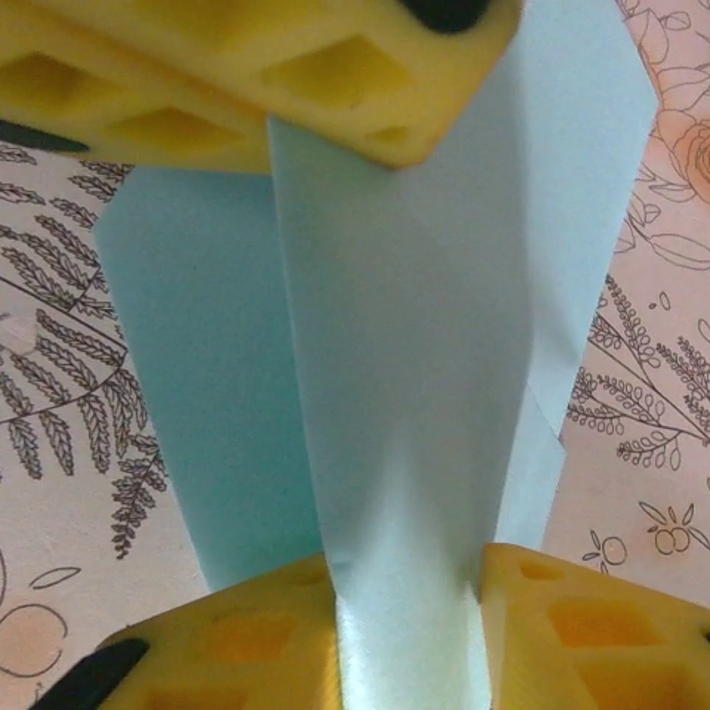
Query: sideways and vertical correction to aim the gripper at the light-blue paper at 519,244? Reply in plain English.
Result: The offset is 0.021m to the right and 0.042m up.
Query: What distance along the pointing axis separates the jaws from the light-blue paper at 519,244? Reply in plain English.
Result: The light-blue paper at 519,244 is 0.049m ahead.
